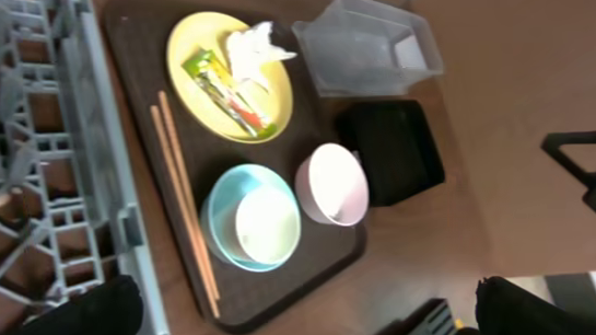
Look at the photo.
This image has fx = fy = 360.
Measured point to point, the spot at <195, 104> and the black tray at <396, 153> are 16.8 inches apart.
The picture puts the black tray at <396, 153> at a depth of 27.9 inches.
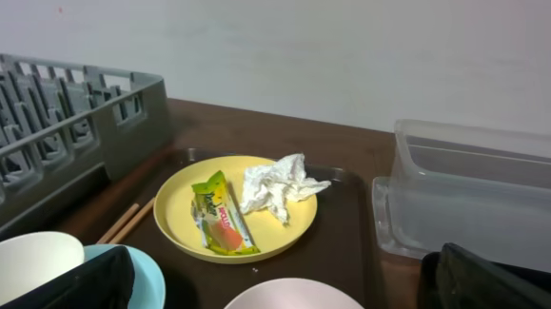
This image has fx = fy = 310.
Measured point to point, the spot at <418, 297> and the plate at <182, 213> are 10.1 inches apart.
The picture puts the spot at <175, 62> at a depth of 25.7 inches.
